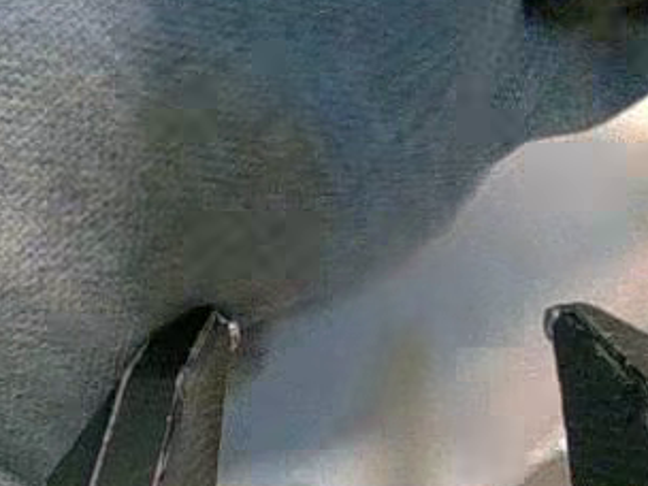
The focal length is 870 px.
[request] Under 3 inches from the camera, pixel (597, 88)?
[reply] no
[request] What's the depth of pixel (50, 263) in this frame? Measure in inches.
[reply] 3.5 inches
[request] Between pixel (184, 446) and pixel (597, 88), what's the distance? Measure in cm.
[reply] 7.5 centimeters
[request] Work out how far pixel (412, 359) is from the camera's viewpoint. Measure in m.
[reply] 0.163 meters
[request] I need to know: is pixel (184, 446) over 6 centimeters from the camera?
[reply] yes
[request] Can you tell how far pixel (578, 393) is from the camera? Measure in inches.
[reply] 3.9 inches
